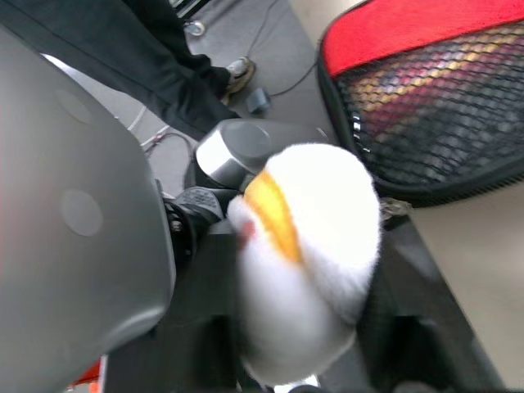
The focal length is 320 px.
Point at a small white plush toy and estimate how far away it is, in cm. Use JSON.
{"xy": [306, 217], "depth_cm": 6.7}
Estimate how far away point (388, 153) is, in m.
0.17
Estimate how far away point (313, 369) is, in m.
0.07
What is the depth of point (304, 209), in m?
0.07
